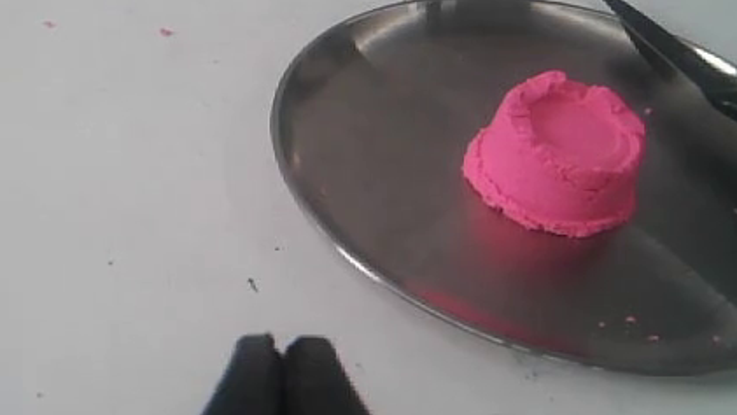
Locate the pink dough and estimate the distance from the camera (m).
(559,153), 0.35 meters
